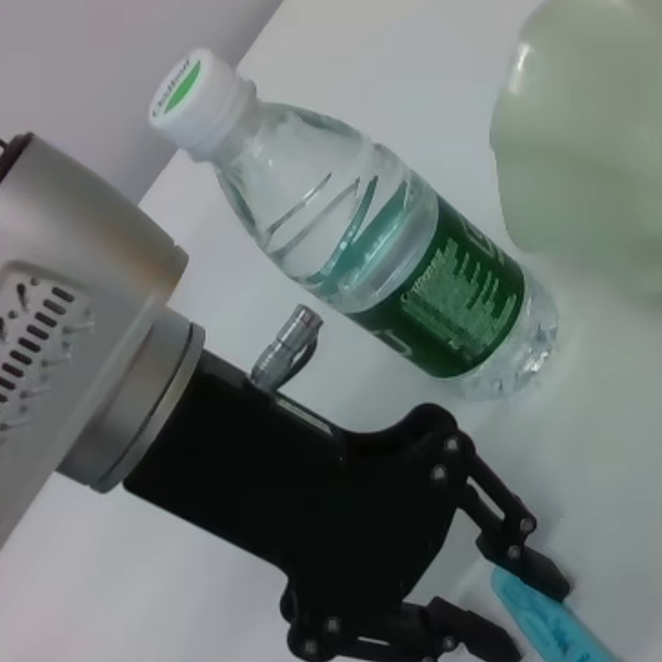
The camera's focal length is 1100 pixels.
Prompt: How wide is the bottle @ (333,208), for grasping purposes? [cm] No need to be exact.
Response: 6

Prompt: What is the real-world size of the bottle @ (333,208) at its longest? [cm] No need to be exact.
Response: 18

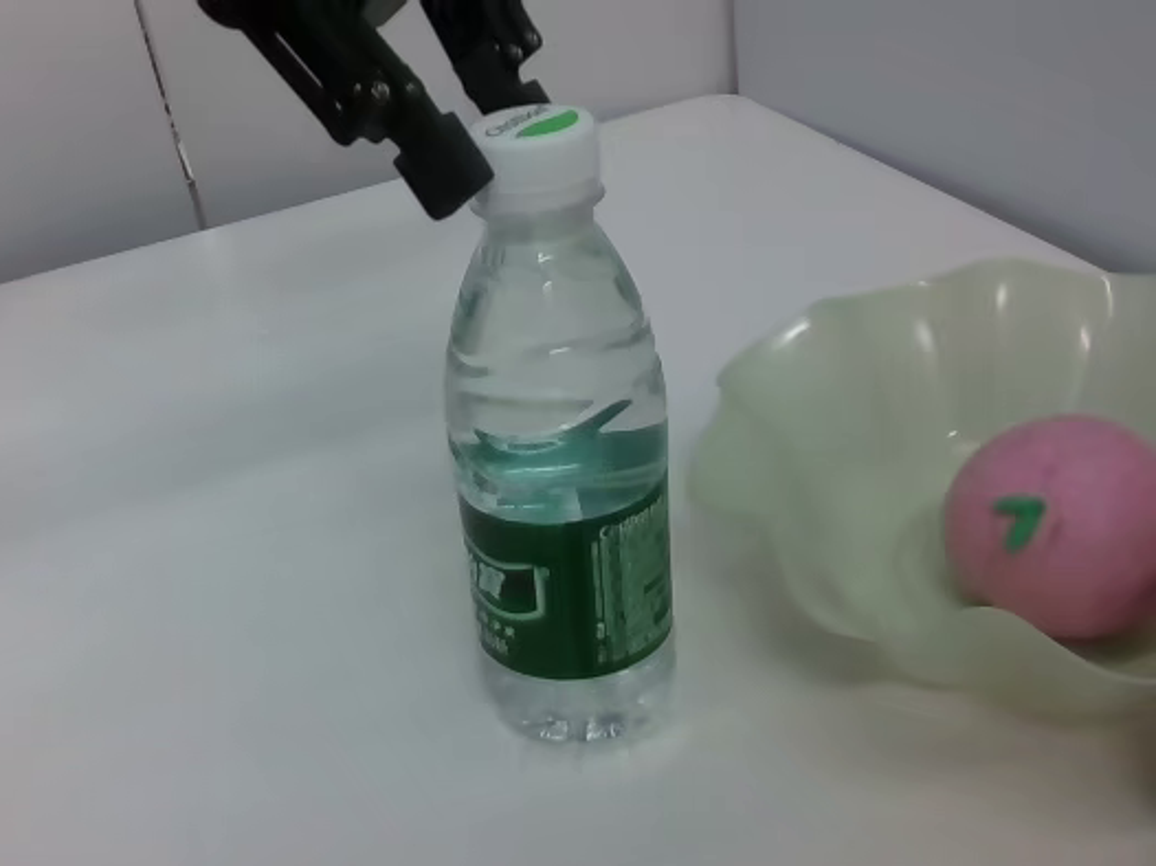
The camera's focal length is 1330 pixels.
Prompt: How wide is the white cap @ (543,148), for grasping purposes? [cm] No need to be exact.
Response: 3

